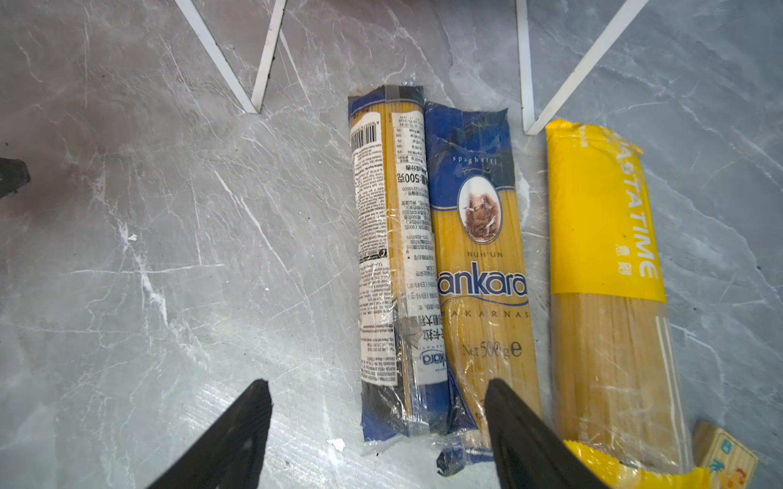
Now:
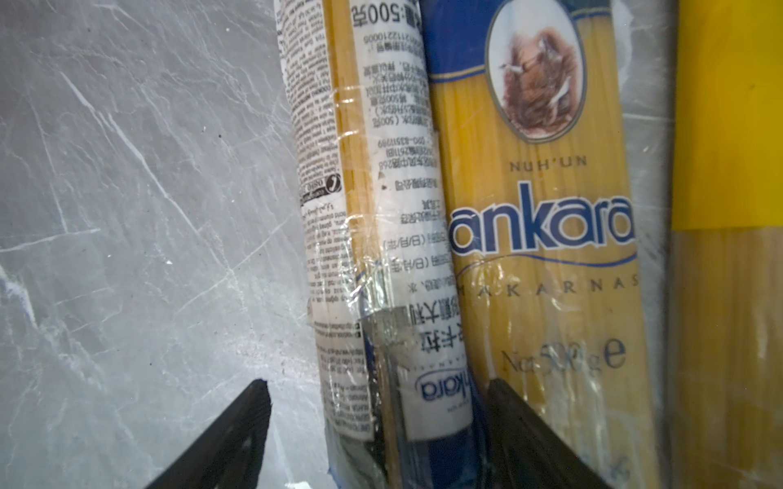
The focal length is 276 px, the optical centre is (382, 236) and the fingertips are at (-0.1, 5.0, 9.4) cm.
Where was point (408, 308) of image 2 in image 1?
[418, 317]
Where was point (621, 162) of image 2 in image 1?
[520, 257]
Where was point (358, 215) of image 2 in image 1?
[395, 269]
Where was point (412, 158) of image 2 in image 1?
[422, 245]
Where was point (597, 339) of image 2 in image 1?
[507, 341]
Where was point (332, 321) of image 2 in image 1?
[376, 323]
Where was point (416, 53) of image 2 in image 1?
[425, 196]
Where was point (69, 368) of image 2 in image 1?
[185, 354]
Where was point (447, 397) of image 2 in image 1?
[435, 363]
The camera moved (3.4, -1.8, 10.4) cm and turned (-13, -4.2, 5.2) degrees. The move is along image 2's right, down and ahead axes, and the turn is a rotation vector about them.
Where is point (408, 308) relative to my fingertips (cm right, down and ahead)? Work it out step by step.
Match in image 1: (418, 317)
Lens distortion: small
Corrected for the turn = (418, 317) rotated by (13, 4.2, -5.2) degrees = (441, 248)
Shift in y = 248 - 308 = -60 px
Pixels from centre = 248 - 236 = 12 px
Depth = (focal length · move down - pixels from centre · move ahead) / shift = (276 · (-1.8) - 12 · 10.4) / (-60) = (-496.8 - 124.8) / (-60) = -621.6 / (-60) = 10.4 cm
Right of the camera ≈ 1.0 cm
Down from the camera ≈ 2.5 cm
From the fingertips = (right, down, depth) - fingertips = (1.0, 2.5, 10.4) - (-0.1, 5.0, 9.4) = (1.1, -2.5, 1.0) cm
Between the fingers? no
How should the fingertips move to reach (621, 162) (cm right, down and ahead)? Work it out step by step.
Match in image 1: (520, 257)
Lens distortion: small
Corrected for the turn = (520, 257) rotated by (13, 4.2, -5.2) degrees = (547, 179)
Shift in x = 547 - 621 = -74 px
Pixels from centre = 547 - 382 = 165 px
Depth = (focal length · move right - pixels from centre · move ahead) / shift = (276 · 3.4 - 165 · 10.4) / (-74) = (938.4 - 1716) / (-74) = -777.6 / (-74) = 10.5 cm
Right of the camera = (x - centre x) · depth / focal length = (621 - 382) · 10.5 / 276 = 9.1 cm
Down from the camera = (y - centre y) · depth / focal length = (162 - 236) · 10.5 / 276 = -2.8 cm
From the fingertips = (right, down, depth) - fingertips = (9.1, -2.8, 10.5) - (-0.1, 5.0, 9.4) = (9.2, -7.8, 1.1) cm
Between the fingers? no
